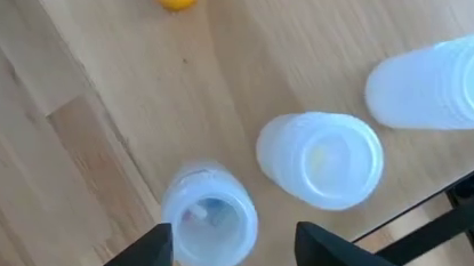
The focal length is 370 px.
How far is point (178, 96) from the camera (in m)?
0.174
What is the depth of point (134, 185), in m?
0.329
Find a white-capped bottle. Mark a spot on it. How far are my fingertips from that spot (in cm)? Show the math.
Where the fingertips would meet: at (240, 236), depth ≈ 10.9 cm
White-capped bottle: at (465, 83), depth ≈ 11.8 cm
Forward = object depth - fingertip depth = 11.8 - 10.9 = 0.9 cm
Right of the fingertips ≈ 7.4 cm
Down from the fingertips ≈ -4.8 cm
Distance = √(forward² + right² + down²) = √(0.9² + 7.4² + (-4.8)²) = 8.9 cm
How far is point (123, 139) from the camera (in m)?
0.175
